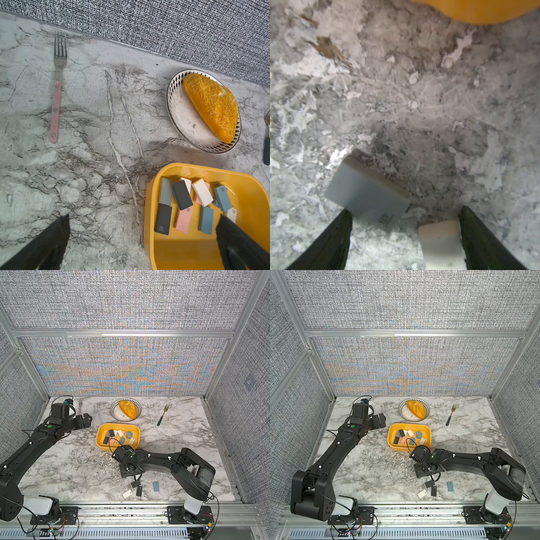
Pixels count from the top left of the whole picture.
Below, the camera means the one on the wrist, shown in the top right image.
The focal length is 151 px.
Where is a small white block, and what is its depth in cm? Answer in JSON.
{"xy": [440, 242], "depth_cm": 9.1}
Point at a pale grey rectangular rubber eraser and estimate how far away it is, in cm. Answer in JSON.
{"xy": [366, 194], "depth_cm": 8.5}
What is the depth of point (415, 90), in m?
0.083
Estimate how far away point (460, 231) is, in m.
0.094
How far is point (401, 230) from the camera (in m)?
0.101
